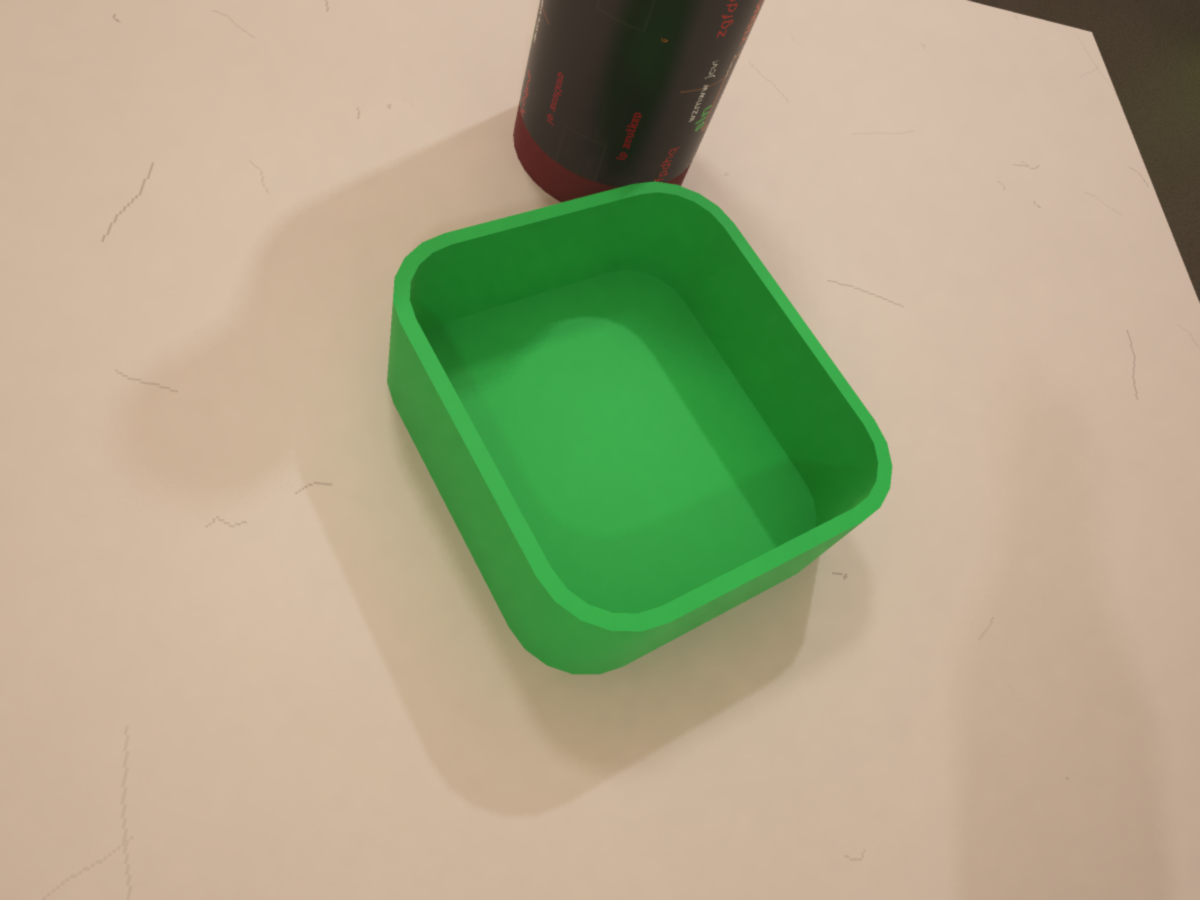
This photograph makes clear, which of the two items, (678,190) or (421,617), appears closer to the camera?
(421,617)

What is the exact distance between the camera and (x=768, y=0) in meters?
0.394

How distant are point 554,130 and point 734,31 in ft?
0.212

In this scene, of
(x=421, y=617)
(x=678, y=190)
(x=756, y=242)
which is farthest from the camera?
(x=756, y=242)

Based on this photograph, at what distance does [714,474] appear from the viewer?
268mm

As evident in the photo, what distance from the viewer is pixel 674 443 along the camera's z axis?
0.884 feet

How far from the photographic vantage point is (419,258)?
233 millimetres

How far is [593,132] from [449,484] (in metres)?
0.123

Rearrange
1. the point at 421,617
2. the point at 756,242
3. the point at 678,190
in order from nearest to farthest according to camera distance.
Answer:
the point at 421,617, the point at 678,190, the point at 756,242

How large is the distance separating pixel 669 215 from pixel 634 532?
9.9cm

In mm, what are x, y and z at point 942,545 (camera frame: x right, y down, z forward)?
(108, 30, 280)

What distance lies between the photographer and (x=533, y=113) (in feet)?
0.957

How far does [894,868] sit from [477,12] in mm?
324

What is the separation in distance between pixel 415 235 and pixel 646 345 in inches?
3.24

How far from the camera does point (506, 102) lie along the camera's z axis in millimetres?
324

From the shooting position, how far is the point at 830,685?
9.78 inches

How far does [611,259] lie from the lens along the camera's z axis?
0.945 ft

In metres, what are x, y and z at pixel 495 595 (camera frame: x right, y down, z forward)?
(-0.027, 0.038, 0.234)

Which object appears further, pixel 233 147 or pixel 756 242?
pixel 756 242

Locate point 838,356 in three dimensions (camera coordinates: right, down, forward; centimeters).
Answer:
(8.2, -3.2, 30.6)

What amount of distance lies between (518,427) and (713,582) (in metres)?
0.080

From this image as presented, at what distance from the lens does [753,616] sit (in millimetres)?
253

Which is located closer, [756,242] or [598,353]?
[598,353]
